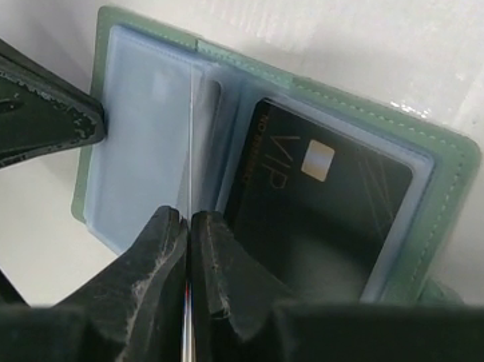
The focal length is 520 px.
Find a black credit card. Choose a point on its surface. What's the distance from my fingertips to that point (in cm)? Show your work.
Where the fingertips would meet: pixel (192, 221), depth ≈ 14.9 cm
Black credit card: pixel (316, 197), depth ≈ 16.1 cm
Ahead = object depth - fingertip depth = 16.1 - 14.9 = 1.2 cm
Right of the fingertips ≈ 3.9 cm
Down from the fingertips ≈ -0.6 cm
Straight-line distance = sqrt(ahead^2 + right^2 + down^2) = sqrt(1.2^2 + 3.9^2 + (-0.6)^2) = 4.1 cm
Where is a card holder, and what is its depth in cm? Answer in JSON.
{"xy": [179, 96], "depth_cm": 18.5}
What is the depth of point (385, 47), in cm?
14.4
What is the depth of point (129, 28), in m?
0.203
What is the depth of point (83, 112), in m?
0.208
